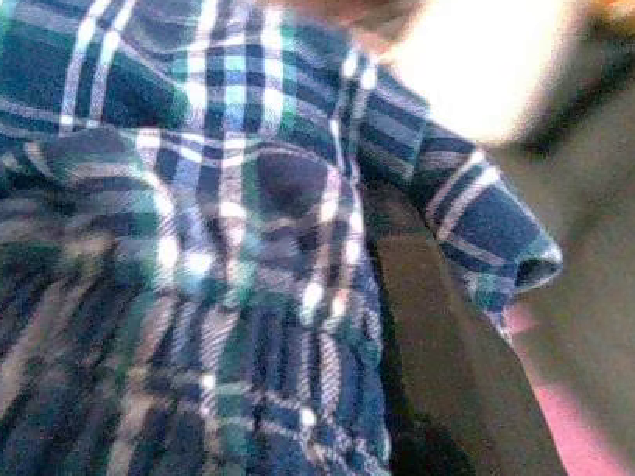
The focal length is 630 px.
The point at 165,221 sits 2.9 in from the camera.
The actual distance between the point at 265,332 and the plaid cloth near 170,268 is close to 0.5 in.
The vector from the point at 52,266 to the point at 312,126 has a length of 1.8 in.
